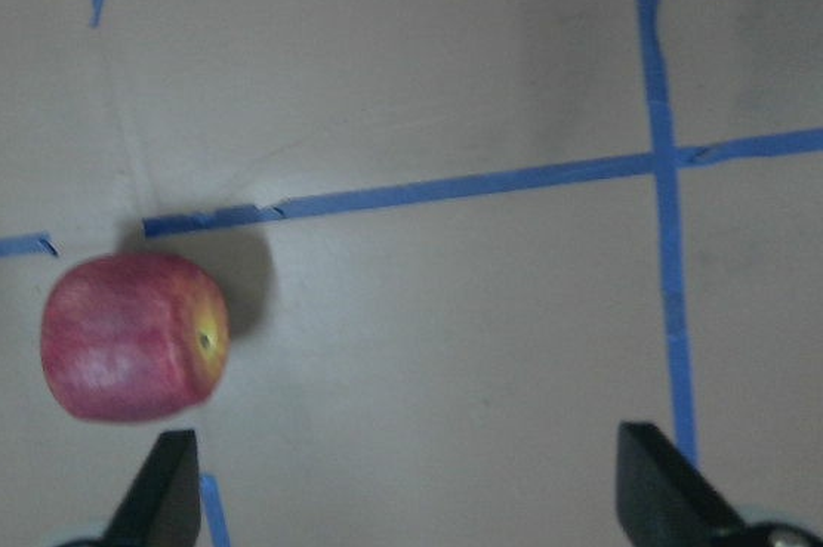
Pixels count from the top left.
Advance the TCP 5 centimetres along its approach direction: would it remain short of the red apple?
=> Yes
